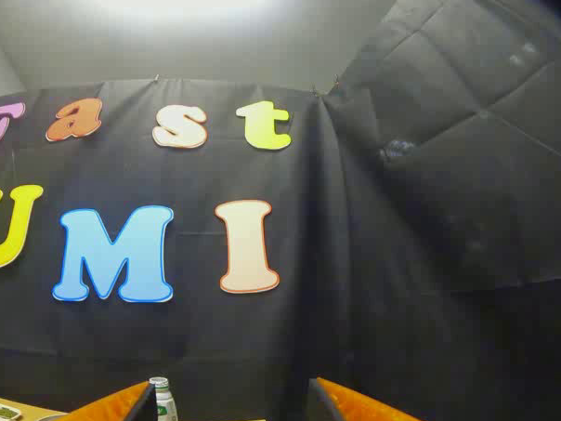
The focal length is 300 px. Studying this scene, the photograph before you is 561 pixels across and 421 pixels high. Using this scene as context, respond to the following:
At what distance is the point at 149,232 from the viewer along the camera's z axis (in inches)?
32.51

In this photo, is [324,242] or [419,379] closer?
[419,379]

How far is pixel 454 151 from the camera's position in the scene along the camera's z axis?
2.080 feet

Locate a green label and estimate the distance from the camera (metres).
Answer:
(164, 420), 0.381 metres

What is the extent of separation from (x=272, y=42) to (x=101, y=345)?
169.0 cm

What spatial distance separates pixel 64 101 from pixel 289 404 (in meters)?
1.51

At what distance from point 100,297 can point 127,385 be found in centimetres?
29.0

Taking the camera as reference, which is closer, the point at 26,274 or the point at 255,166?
the point at 26,274

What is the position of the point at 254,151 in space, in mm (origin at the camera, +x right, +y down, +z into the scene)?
(-87, -238, 1054)

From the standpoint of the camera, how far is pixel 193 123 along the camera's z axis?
106.0 centimetres

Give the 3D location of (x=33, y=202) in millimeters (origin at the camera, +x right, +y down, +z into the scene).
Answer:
(-784, -76, 755)

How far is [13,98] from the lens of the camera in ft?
2.99

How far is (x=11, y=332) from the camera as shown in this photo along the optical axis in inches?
21.43

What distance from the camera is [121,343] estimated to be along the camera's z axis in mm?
650

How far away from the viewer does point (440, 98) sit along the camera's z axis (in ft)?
2.19

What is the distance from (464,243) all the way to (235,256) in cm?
60.2

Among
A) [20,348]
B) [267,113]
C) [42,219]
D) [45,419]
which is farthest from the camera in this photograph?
[267,113]

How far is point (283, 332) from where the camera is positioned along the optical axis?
77.2cm
